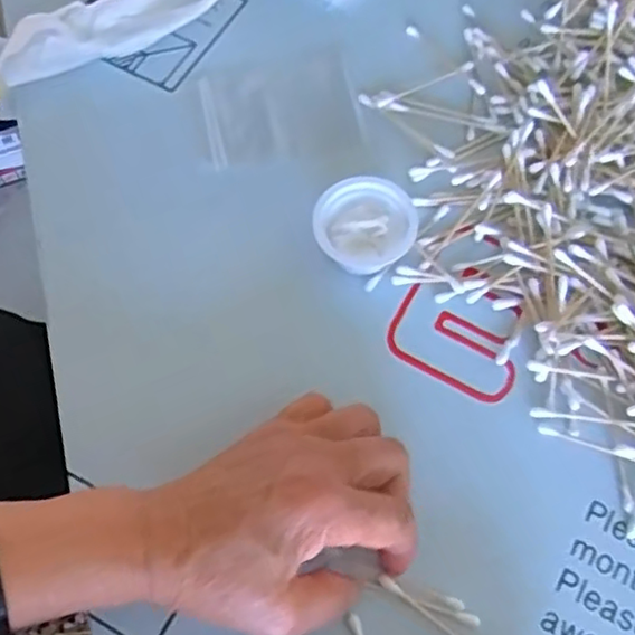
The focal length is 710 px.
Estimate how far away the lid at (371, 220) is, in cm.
38.8
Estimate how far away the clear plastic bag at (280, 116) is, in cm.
44.0
